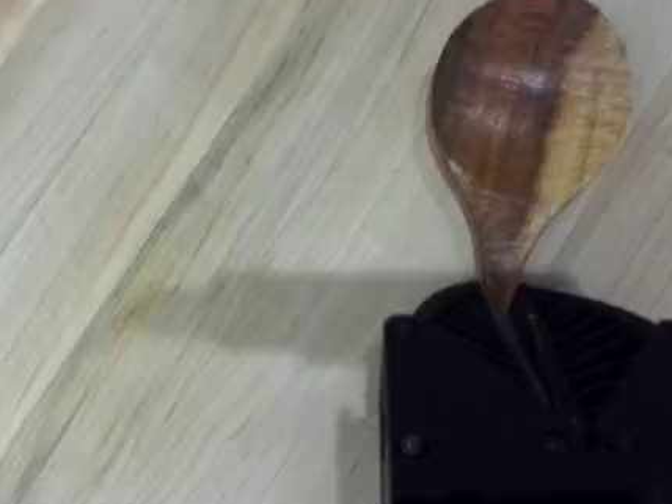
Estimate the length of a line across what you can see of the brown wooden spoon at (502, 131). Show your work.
True size ~ 5.9 cm
Opposite edges: (431, 84), (581, 184)
Apparent size = sqrt((581 - 431)**2 + (184 - 84)**2) = 180 px
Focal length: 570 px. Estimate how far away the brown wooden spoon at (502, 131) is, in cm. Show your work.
Depth = focal length * true size / apparent size = 570 * 5.9 / 180 = 18.7 cm
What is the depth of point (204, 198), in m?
0.225
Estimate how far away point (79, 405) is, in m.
0.217
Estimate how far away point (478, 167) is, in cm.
18.9
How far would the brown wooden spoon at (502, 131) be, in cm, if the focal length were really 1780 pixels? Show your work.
Depth = focal length * true size / apparent size = 1780 * 5.9 / 180 = 58.3 cm
